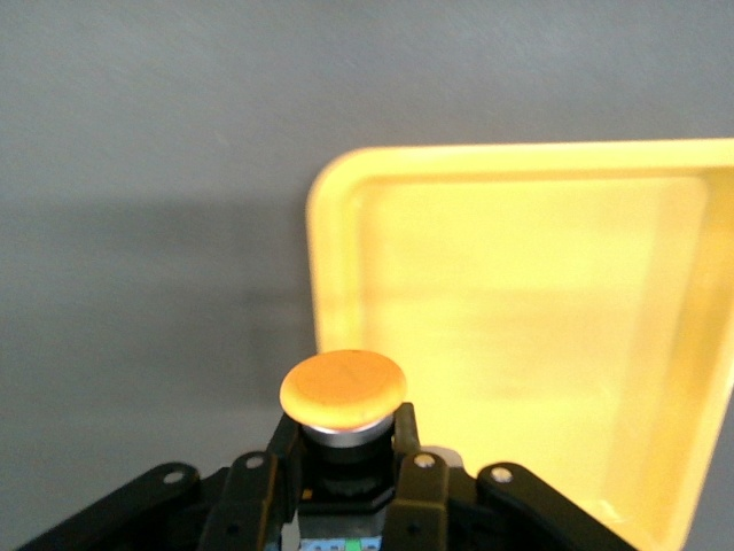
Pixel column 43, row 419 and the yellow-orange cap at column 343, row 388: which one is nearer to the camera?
That's the yellow-orange cap at column 343, row 388.
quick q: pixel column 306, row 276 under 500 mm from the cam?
yes
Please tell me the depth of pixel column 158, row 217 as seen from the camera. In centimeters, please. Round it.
About 27 cm from the camera.
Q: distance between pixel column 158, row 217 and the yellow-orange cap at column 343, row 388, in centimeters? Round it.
Best guess: 20 cm.
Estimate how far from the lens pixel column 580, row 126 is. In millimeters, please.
I'd say 254 mm.
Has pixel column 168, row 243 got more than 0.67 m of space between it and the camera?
no
